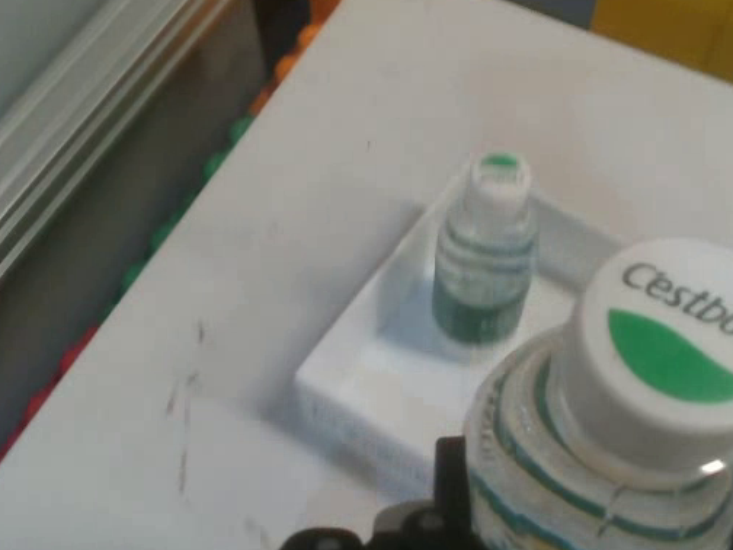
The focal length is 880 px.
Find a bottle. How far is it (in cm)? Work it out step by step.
Pixel: (486, 246)
Opposite edges: (438, 244), (534, 254)
Apparent size = √((534 − 438)² + (254 − 244)²) = 97 px
Actual size ≈ 5.6 cm
Depth = focal length × actual size / apparent size = 880 × 5.6 / 97 = 50.8 cm
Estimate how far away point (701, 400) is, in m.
0.118
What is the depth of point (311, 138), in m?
0.697
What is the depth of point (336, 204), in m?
0.671
